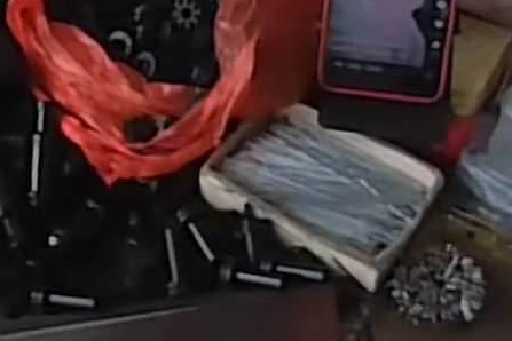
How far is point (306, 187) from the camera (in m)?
0.55
